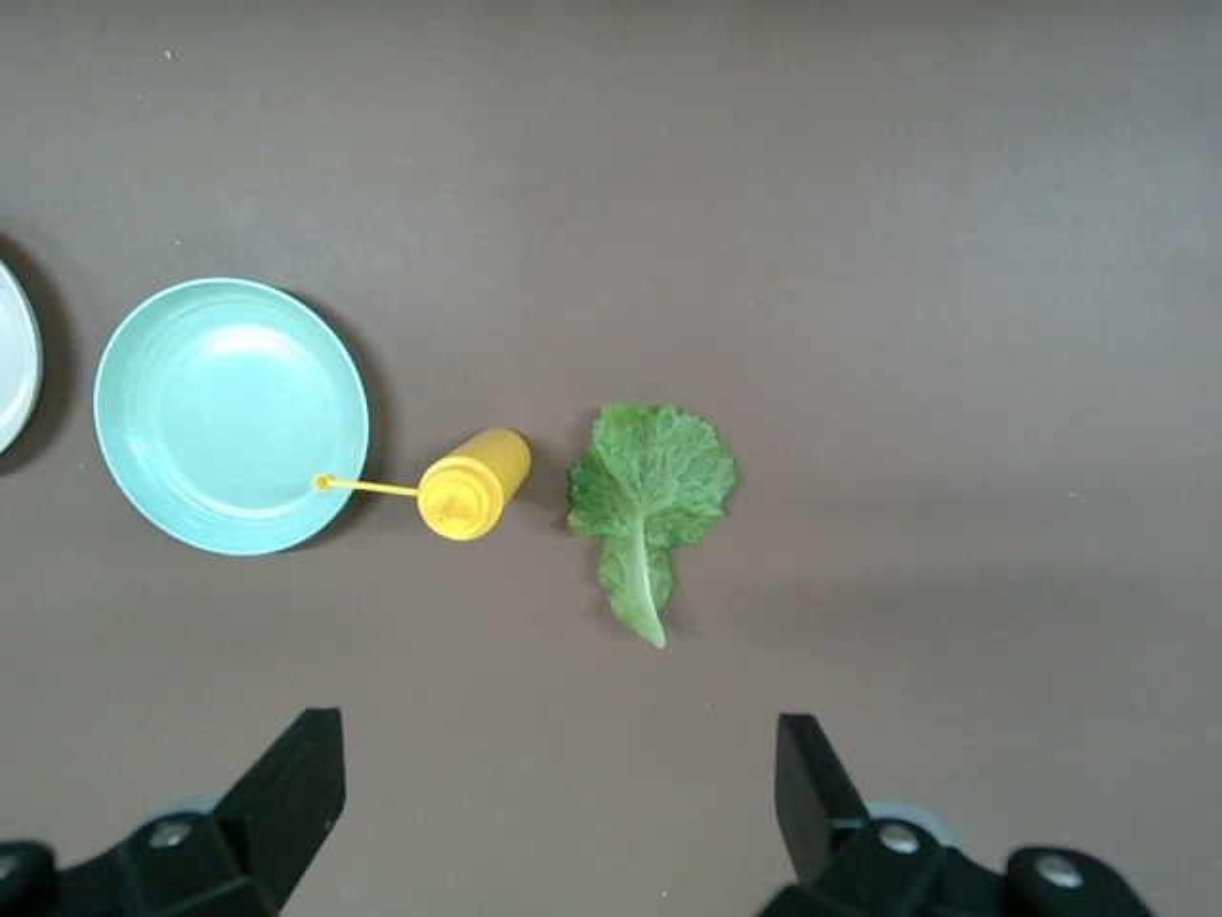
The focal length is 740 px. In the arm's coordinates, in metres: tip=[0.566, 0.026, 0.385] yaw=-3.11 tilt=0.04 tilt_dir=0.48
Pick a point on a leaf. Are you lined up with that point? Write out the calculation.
Leaf: pixel (655, 476)
Where the gripper would land: (614, 476)
Gap right in the picture ≈ 0.029 m
Gap up in the picture ≈ 0.000 m
Picture right, in the arm's axes = (cos(yaw), sin(yaw)) = (cos(-3.11), sin(-3.11)) = (-1.000, -0.032)
Picture up, in the arm's axes = (-sin(yaw), cos(yaw)) = (0.032, -1.000)
Move = gap right × picture right + gap up × picture up = 0.029 × (-1.000, -0.032) + 0.000 × (0.032, -1.000) = (-0.029, -0.001) m
Target = tip + move = (0.566, 0.026) + (-0.029, -0.001) = (0.537, 0.025) m
Length of the move = √((-0.029)² + (-0.001)²) = 0.029 m
Lined up (within 0.02 m)? 0.029 ≥ 0.02, so no
